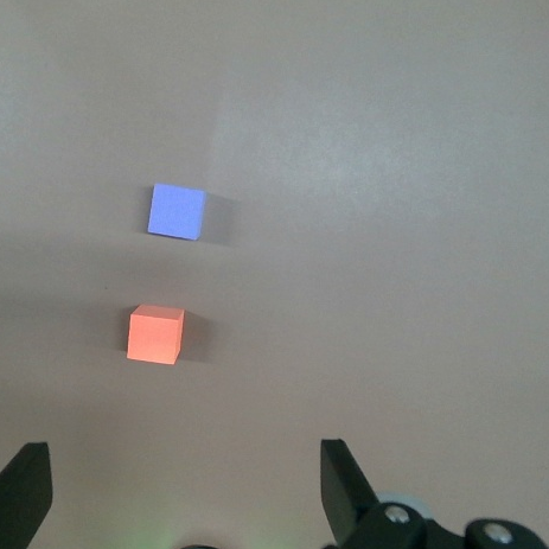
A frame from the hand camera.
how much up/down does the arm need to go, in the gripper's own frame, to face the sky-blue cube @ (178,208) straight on Moving 4.0 inches up aligns it.
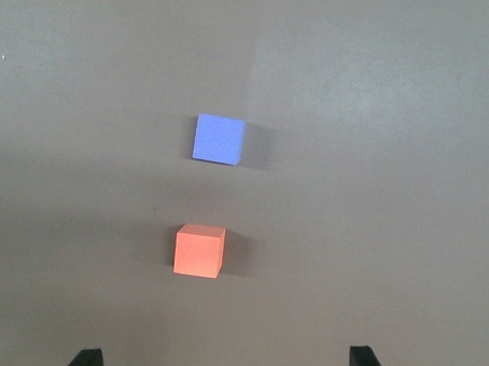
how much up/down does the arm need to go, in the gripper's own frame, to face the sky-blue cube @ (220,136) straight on Moving 4.0 inches up aligns it.
